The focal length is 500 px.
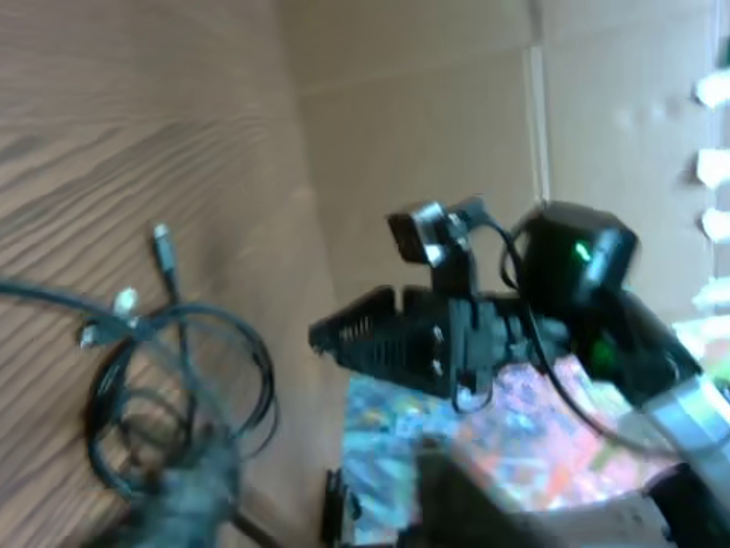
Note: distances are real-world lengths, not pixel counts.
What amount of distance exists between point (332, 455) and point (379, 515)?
58.0 cm

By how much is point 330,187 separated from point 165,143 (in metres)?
0.628

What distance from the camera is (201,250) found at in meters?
0.373

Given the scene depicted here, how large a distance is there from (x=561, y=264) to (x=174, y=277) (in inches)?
10.59

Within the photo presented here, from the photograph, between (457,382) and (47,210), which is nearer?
(47,210)

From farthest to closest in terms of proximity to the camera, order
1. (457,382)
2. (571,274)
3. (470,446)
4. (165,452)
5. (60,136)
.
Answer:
(470,446) → (571,274) → (457,382) → (165,452) → (60,136)

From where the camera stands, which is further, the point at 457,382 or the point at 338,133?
the point at 338,133

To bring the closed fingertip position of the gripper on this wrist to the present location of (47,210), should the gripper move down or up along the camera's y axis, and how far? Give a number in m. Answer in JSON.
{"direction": "up", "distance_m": 0.062}

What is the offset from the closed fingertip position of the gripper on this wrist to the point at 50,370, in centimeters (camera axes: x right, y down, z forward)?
(-12.2, 0.6, 10.0)

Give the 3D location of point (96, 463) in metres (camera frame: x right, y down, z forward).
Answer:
(-0.121, 0.086, 0.213)

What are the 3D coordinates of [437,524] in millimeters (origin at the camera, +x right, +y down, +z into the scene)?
(10, 34, 68)

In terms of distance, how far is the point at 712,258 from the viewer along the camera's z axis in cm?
99.6

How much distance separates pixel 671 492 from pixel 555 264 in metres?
0.300

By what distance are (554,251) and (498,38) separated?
2.181 ft

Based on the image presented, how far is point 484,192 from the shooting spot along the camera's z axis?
961 millimetres

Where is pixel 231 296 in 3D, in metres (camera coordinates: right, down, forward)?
(-0.116, 0.019, 0.421)

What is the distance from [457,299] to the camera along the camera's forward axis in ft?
1.100

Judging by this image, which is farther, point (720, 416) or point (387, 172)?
point (387, 172)

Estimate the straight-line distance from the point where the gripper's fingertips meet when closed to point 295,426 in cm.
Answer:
48.5

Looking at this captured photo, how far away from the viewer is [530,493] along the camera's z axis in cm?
118.1

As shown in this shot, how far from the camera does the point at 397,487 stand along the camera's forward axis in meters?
1.181

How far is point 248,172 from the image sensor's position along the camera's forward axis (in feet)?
1.734

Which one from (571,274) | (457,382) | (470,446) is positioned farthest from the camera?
(470,446)

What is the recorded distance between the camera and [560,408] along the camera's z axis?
111.9 centimetres

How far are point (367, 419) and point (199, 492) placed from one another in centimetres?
111.2

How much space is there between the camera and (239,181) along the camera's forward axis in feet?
1.616

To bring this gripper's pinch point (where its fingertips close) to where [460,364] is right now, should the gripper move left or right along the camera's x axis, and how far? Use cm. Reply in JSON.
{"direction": "right", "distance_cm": 7.0}
